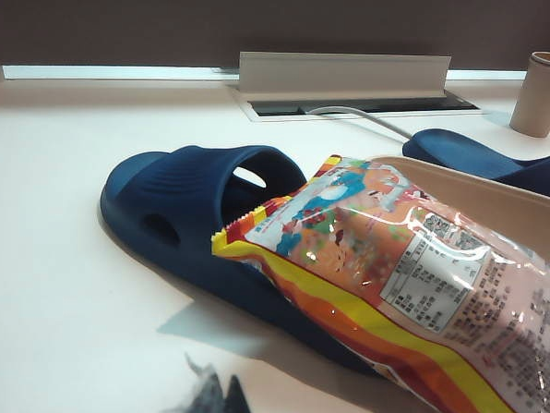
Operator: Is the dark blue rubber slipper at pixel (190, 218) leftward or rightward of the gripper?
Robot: left
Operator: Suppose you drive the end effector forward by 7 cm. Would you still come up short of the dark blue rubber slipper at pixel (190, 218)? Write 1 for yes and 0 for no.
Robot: 1
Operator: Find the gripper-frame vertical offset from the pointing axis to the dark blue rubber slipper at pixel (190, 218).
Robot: 4.7 cm down
